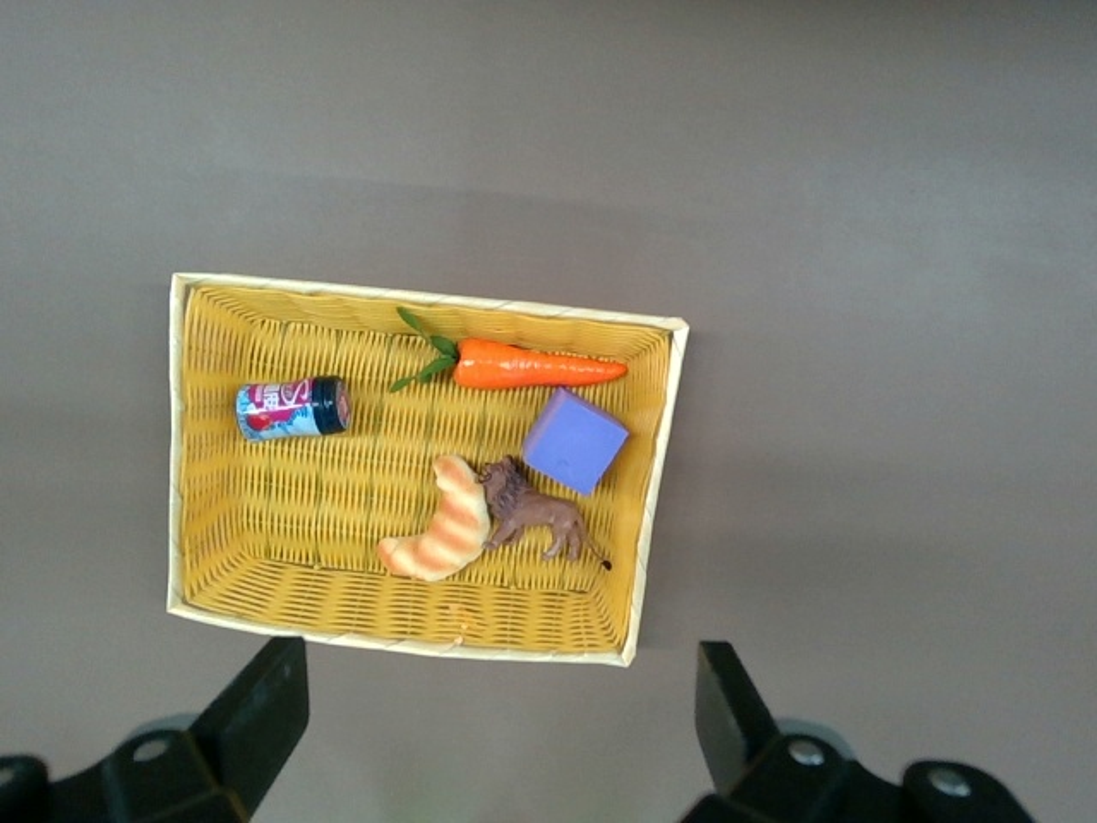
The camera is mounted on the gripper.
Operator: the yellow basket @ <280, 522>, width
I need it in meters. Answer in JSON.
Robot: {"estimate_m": 0.381}
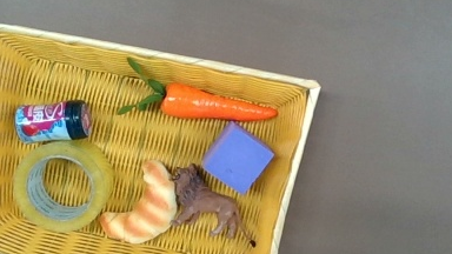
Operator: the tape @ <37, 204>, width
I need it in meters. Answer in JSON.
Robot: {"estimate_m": 0.115}
